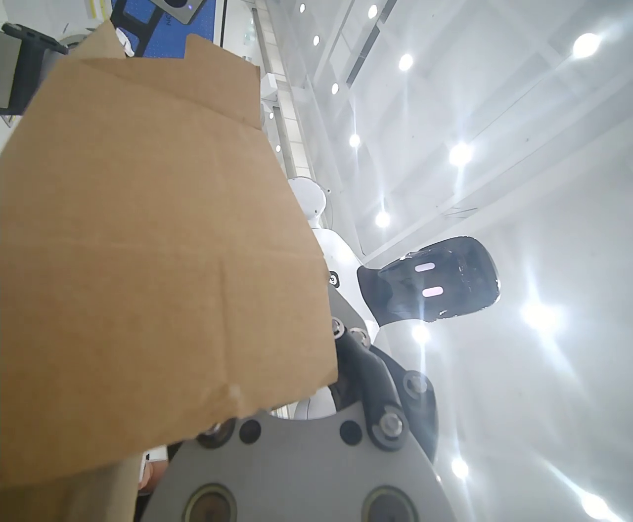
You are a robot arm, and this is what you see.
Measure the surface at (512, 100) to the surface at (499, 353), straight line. 3.75m
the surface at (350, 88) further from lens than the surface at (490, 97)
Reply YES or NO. YES
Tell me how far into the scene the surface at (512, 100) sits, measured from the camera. 3.18m
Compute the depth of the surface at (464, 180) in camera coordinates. 3.84m
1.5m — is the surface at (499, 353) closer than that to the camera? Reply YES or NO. NO
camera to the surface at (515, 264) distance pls 3.46m
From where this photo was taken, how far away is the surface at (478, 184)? 3.67m
